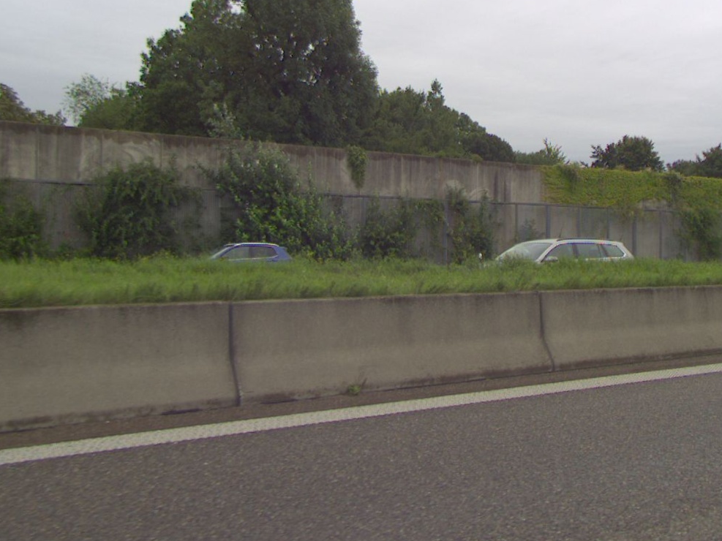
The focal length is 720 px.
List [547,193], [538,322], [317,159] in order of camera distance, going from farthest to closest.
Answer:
[547,193], [317,159], [538,322]

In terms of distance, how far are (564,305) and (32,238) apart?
2510cm

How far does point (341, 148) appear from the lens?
36.2 metres

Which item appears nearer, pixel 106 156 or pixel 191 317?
pixel 191 317

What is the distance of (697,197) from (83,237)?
133 ft

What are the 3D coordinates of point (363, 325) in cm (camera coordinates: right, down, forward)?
(2, 49, 679)

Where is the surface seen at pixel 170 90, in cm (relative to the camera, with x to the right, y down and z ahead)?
(-1157, -1056, 4355)

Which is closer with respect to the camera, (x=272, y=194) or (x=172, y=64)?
(x=272, y=194)

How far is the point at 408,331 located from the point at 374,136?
39.0 metres

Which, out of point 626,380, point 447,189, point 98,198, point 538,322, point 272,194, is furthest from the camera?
point 447,189

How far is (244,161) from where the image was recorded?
3259 cm

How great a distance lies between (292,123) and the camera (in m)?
37.5

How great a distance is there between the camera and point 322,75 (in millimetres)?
39568

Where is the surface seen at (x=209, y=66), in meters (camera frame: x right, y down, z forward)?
(-9.51, -12.29, 44.83)

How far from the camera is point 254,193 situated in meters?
32.8

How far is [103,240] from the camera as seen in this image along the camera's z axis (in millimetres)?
29861

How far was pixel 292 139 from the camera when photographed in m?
38.0

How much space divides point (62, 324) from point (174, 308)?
0.85 m

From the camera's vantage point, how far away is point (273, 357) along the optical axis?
6.36m

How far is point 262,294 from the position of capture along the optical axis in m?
6.45

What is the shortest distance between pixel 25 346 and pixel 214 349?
4.67 ft

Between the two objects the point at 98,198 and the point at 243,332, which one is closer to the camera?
the point at 243,332

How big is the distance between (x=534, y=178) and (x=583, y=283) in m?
35.4
